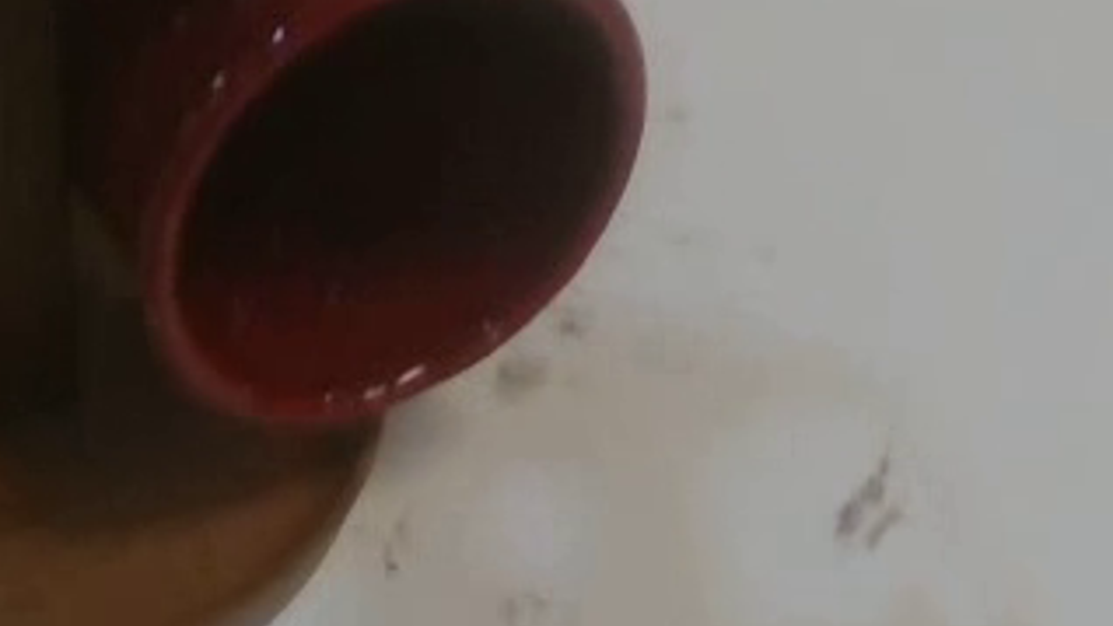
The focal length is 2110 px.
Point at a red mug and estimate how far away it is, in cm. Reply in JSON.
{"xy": [358, 106], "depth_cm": 42.8}
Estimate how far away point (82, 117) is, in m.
0.36
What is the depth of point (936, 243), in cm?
51.1
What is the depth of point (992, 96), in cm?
54.5
